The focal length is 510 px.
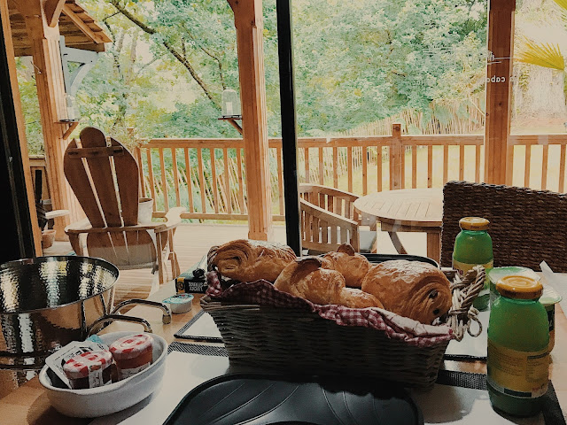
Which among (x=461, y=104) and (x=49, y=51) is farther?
(x=49, y=51)

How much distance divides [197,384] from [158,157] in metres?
1.91

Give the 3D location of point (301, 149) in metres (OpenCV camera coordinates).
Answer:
(0.08, -0.29, 2.36)

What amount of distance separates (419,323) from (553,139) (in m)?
1.58

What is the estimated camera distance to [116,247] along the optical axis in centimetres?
276

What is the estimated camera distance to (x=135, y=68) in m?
2.54

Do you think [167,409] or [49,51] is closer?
[167,409]

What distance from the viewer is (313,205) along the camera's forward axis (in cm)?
243

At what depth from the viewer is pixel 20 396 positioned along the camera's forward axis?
866mm

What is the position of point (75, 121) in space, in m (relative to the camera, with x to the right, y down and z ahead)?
(-1.10, -0.48, 2.71)

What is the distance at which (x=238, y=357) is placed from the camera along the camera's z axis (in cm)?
91

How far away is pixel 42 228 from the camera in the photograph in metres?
2.86

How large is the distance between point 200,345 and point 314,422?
0.37m

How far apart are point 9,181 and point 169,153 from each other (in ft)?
2.87

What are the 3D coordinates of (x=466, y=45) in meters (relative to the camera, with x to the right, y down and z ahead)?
(0.73, -0.67, 2.05)

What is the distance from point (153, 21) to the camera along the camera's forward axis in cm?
248

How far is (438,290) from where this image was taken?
80 cm

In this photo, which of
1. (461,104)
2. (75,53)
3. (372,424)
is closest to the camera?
(372,424)

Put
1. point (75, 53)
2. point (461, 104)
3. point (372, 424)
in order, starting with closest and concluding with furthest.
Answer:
point (372, 424)
point (461, 104)
point (75, 53)

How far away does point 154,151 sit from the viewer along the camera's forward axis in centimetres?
261

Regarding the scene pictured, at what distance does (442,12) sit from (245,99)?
3.22 ft

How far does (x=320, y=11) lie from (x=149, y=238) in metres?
1.45

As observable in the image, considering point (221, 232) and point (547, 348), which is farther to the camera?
point (221, 232)
